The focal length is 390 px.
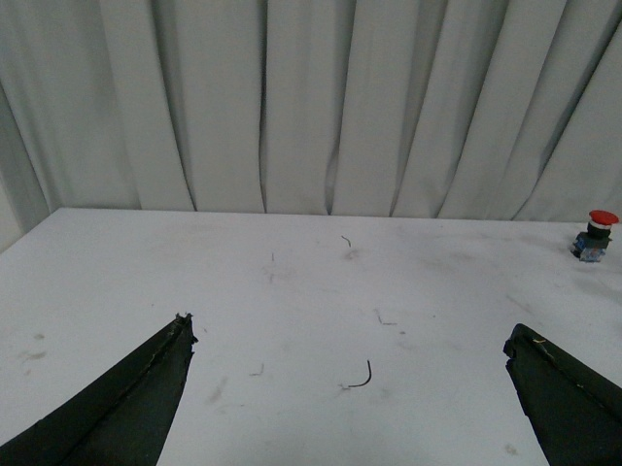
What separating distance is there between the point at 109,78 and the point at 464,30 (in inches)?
19.56

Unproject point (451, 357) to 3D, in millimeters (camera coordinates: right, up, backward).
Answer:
(154, -132, -426)

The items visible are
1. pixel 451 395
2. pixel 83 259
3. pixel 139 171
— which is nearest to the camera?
pixel 451 395

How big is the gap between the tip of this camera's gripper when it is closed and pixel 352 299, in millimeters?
411

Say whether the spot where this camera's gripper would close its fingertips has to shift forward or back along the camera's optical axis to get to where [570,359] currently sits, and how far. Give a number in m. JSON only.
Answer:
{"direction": "back", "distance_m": 0.017}

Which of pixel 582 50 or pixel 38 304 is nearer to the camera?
pixel 38 304

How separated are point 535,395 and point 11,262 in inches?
26.09

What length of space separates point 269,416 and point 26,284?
382 mm

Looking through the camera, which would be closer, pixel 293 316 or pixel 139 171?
pixel 293 316

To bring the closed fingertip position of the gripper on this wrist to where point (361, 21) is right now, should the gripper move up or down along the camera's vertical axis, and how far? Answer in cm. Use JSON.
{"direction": "up", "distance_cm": 30.3}

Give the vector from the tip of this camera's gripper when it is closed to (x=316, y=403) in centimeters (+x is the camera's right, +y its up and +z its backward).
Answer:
(-0.4, -13.7, -26.9)

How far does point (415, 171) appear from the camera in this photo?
636mm

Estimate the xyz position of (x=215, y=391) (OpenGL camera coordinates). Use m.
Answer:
(-0.094, -0.149, -0.376)

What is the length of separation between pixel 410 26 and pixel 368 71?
0.07m

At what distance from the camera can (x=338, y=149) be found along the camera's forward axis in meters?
0.62

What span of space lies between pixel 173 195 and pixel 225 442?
1.466ft

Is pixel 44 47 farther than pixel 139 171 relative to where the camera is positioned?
No

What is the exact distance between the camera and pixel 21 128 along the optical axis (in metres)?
0.58

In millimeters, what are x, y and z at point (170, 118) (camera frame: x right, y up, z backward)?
(-210, 179, -576)

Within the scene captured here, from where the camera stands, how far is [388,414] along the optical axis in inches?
14.31

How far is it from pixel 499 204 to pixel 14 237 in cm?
79.9

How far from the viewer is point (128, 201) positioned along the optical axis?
679mm

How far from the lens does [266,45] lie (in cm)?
52.3

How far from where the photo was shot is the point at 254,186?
656 millimetres

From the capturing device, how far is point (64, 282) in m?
0.51

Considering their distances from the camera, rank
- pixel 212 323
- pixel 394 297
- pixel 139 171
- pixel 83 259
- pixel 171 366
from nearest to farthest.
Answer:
pixel 171 366 < pixel 212 323 < pixel 394 297 < pixel 83 259 < pixel 139 171

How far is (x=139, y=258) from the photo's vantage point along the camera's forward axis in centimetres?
56.3
